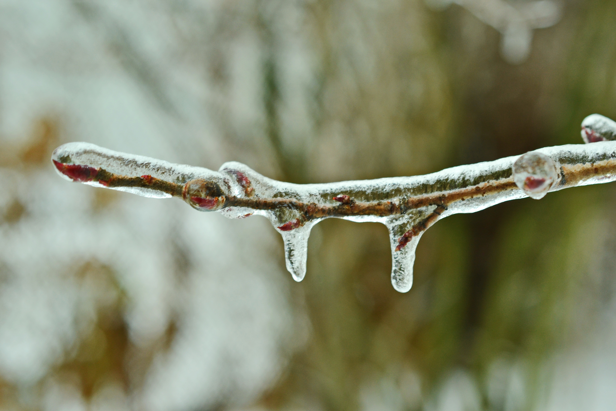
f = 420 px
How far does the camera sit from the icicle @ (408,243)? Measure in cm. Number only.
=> 7.2
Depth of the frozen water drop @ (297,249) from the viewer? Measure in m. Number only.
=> 0.075
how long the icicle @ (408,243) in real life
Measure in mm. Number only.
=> 14
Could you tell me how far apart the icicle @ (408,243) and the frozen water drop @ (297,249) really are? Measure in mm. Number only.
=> 20
